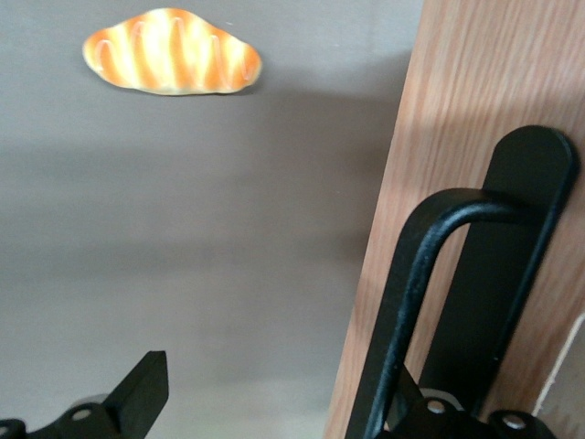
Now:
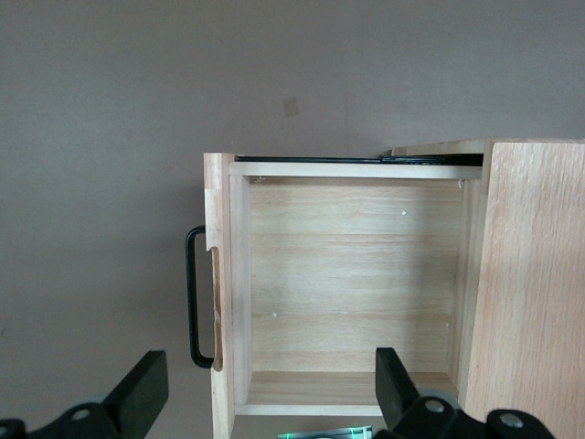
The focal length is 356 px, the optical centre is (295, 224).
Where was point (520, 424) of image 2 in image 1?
on the gripper
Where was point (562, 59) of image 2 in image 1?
out of view
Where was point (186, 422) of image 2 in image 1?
out of view
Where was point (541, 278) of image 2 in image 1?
out of view
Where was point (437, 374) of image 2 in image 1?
out of view
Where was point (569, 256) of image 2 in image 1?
out of view
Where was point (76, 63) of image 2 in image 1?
out of view
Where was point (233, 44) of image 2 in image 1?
out of view
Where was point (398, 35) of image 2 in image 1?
out of view
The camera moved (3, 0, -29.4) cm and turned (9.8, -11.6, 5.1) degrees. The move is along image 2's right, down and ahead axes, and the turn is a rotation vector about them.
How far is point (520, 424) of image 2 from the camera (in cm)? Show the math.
Match in image 1: it moves with the camera, so can't triangulate
Depth ≈ 9.1 cm
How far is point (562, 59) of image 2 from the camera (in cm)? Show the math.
Match in image 1: out of view, so can't triangulate
Depth ≈ 60.0 cm
